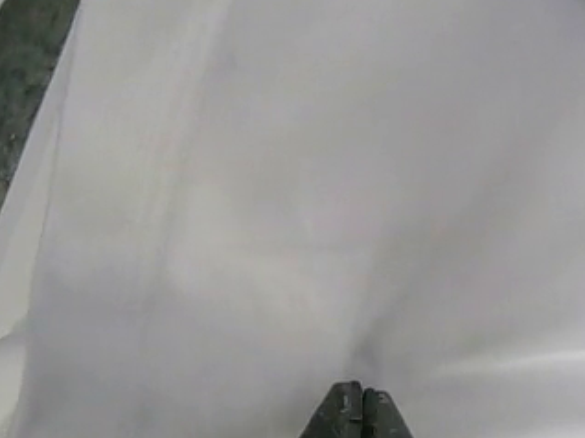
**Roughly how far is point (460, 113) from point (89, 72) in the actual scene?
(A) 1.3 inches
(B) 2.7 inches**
B

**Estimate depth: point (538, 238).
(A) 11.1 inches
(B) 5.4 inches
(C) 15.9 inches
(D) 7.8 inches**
B

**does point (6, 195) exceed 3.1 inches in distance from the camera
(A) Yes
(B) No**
A

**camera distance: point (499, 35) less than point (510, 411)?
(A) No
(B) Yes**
B

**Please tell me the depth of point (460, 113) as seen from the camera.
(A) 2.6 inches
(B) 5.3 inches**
B

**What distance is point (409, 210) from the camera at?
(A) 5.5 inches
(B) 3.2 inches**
A

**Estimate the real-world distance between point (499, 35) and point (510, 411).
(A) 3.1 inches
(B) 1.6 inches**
A

